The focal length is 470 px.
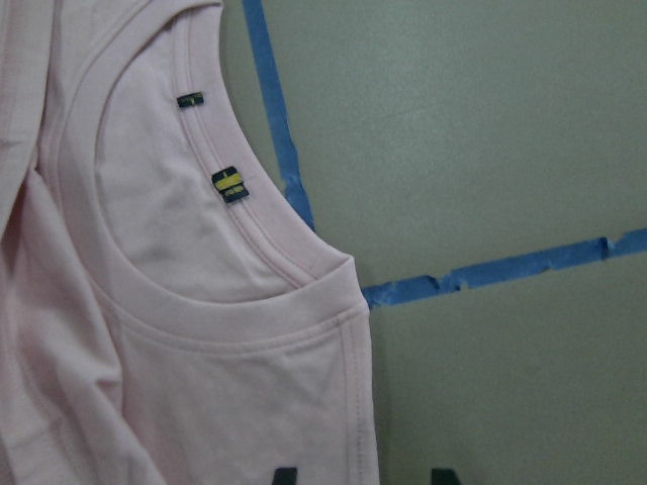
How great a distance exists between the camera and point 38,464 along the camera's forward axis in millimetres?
178

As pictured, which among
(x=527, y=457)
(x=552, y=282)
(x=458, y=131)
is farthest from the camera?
(x=458, y=131)

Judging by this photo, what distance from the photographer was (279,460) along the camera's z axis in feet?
0.580

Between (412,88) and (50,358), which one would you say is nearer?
(50,358)

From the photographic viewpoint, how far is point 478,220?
0.680 feet

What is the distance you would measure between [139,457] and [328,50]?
202mm

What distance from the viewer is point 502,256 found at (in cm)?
20.2

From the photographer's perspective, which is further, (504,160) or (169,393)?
(504,160)

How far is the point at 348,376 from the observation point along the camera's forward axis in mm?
183

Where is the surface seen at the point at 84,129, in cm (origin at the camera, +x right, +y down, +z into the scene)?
(-11.4, -5.3, 22.2)

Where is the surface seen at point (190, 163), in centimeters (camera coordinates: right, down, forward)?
(-6.2, -3.6, 21.6)

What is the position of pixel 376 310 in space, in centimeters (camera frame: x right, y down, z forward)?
(2.2, 2.9, 19.5)

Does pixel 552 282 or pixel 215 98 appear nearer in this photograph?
pixel 552 282

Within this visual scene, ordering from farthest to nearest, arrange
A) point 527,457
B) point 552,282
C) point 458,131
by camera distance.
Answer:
point 458,131 > point 552,282 > point 527,457

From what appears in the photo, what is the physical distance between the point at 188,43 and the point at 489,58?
0.498ft

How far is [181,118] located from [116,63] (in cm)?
4.8

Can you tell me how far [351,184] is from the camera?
0.213 m

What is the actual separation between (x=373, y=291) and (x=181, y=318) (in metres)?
0.081

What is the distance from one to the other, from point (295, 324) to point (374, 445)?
2.14 inches

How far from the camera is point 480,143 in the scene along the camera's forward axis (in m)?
0.219

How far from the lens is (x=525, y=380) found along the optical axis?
0.186 metres

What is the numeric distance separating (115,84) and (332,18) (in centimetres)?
11.4

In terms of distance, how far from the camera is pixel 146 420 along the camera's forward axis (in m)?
0.182
